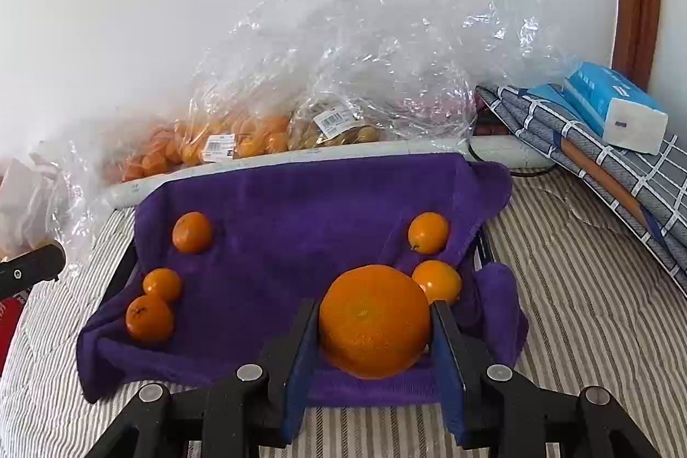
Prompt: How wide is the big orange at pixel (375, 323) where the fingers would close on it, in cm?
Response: 3.6 centimeters

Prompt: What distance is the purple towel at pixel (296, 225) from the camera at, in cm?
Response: 30.0 centimeters

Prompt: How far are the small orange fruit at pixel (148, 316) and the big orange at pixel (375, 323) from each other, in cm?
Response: 21.0 centimeters

